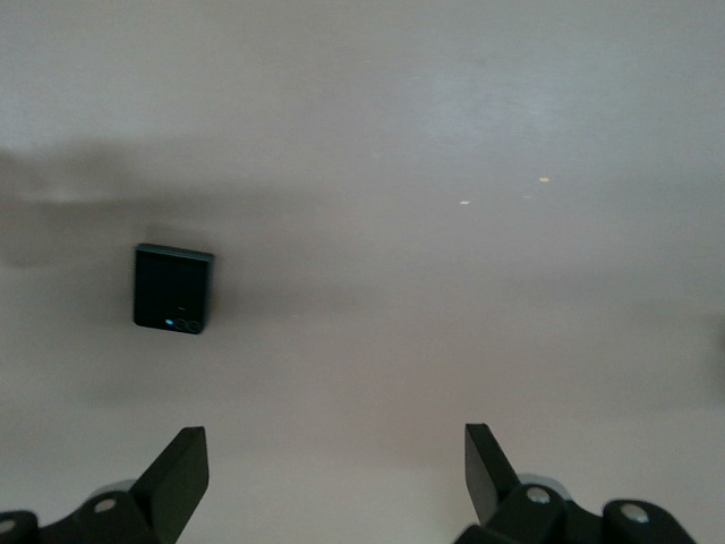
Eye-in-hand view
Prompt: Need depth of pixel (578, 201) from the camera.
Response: Depth: 43.8 cm.

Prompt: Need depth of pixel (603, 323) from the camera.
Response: Depth: 47.5 cm.

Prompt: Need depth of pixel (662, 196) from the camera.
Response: Depth: 44.0 cm.

